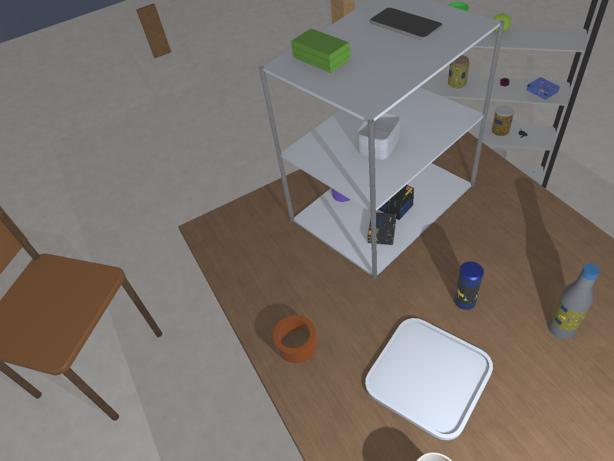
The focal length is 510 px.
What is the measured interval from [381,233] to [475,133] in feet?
3.492

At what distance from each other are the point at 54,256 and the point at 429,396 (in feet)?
5.143

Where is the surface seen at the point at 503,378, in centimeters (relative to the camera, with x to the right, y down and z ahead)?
(43.5, 32.8, 112.3)

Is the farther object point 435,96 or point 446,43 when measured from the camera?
point 435,96

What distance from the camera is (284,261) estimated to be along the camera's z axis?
1.408 metres

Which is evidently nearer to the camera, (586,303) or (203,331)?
(586,303)

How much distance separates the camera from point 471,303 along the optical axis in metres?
1.221

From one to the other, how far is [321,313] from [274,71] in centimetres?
59.4

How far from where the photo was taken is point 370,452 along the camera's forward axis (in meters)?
1.054

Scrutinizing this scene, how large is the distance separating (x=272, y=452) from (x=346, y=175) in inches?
45.69

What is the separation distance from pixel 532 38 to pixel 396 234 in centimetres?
99.8

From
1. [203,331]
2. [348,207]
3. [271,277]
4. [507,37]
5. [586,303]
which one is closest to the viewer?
[586,303]

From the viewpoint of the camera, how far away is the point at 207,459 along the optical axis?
187.3cm

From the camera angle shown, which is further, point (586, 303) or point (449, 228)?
point (449, 228)

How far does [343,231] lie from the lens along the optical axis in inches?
56.89

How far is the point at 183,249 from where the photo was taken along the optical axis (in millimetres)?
2563

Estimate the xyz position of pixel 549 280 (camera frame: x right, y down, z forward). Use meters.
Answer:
(0.608, 0.124, 1.272)

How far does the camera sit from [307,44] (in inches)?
42.71

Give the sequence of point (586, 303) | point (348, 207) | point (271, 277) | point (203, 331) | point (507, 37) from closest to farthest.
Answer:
point (586, 303) < point (271, 277) < point (348, 207) < point (507, 37) < point (203, 331)

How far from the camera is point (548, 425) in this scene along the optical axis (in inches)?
41.25

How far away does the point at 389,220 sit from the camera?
4.649 ft

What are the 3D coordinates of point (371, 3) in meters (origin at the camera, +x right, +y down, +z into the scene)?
(0.161, -0.564, 1.259)

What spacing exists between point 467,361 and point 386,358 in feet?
0.601
